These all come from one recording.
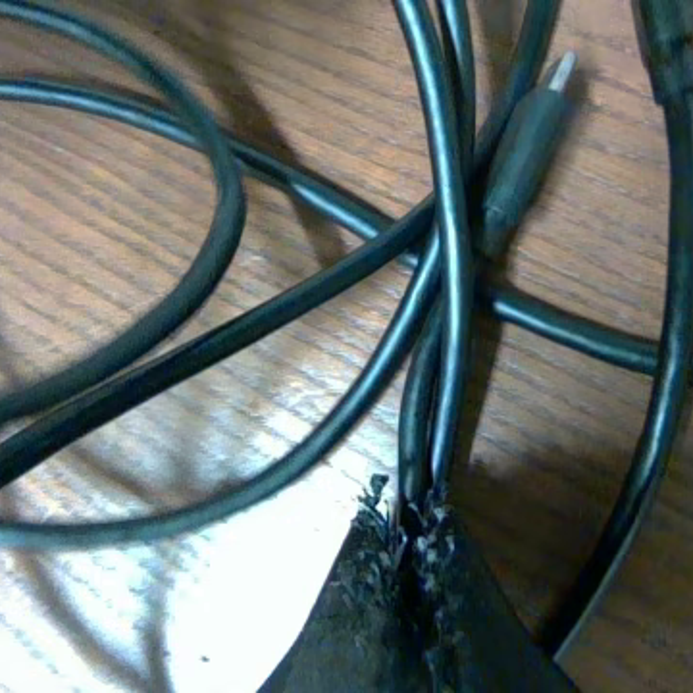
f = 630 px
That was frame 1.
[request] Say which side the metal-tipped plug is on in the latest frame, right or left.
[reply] right
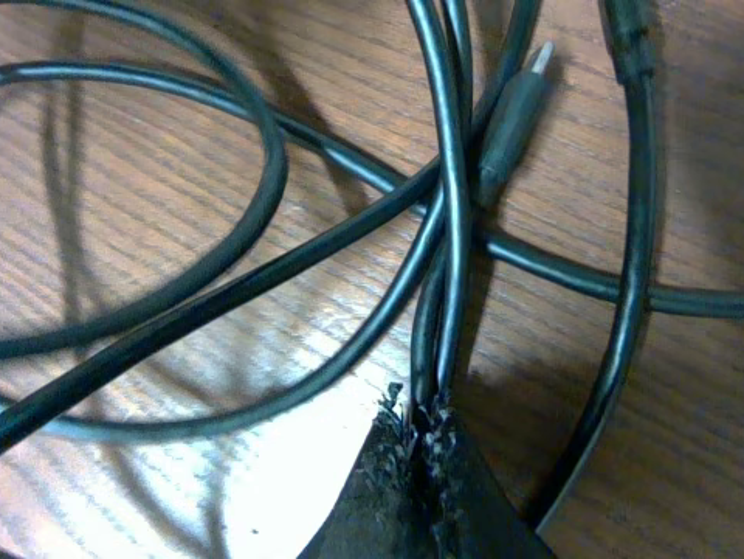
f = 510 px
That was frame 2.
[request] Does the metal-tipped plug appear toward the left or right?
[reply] right
